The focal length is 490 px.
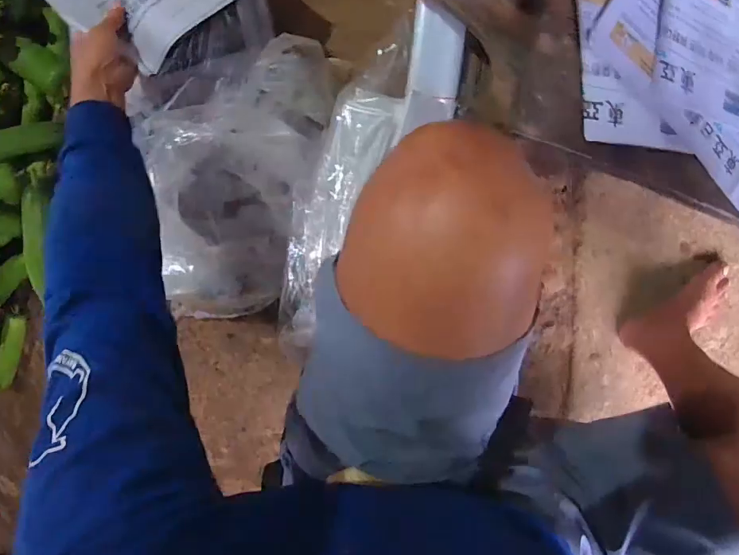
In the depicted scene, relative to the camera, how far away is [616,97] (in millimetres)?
446

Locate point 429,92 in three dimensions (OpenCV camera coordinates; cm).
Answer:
(8.2, -24.7, 62.6)

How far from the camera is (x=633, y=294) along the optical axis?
2.425ft

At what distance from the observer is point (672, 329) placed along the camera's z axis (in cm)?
75.0

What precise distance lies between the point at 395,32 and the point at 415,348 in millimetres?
484

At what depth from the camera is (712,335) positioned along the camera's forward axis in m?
0.802

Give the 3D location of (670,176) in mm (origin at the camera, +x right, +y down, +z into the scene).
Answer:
(357, -112, 490)

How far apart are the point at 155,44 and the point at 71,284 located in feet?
0.999

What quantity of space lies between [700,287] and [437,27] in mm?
619

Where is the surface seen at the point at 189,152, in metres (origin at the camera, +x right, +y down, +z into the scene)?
(-0.202, -0.139, 0.512)

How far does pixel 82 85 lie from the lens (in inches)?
16.15

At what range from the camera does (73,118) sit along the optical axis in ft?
1.298

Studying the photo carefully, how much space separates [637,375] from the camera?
80.5 centimetres

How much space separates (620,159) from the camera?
48.6cm

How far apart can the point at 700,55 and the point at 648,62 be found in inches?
3.15

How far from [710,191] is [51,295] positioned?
695 millimetres

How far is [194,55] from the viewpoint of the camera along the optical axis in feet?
1.829

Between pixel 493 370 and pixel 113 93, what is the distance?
1.465 ft
